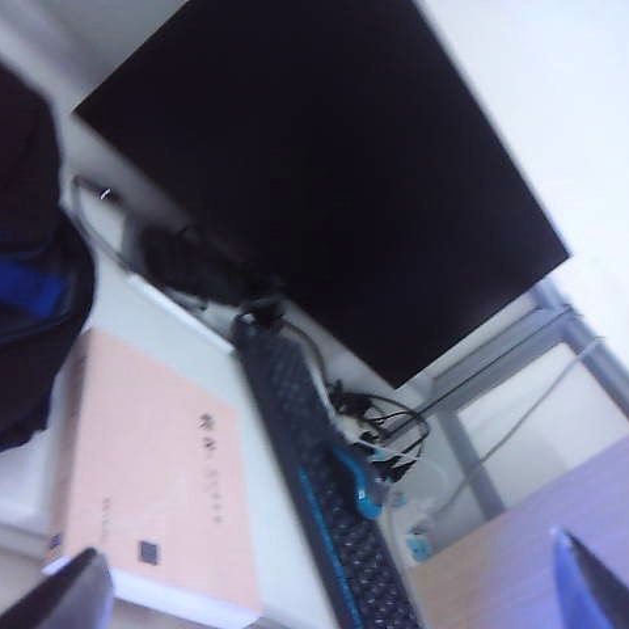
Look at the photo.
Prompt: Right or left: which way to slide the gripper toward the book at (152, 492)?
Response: Left, as far as I can tell.

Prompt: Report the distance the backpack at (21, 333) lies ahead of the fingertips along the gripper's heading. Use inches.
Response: Still 7.5 inches.

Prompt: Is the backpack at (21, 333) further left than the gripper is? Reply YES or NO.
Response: YES.

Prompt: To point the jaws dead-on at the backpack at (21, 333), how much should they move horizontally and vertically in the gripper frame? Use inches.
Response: It's 6.8 inches to the left and 2.9 inches down in the gripper's frame.

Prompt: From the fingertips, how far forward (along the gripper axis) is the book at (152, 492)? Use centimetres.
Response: 24.1 centimetres.

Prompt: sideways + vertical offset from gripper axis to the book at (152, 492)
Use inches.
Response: The in-plane displacement from the gripper axis to the book at (152, 492) amounts to 6.2 inches to the left and 9.2 inches down.

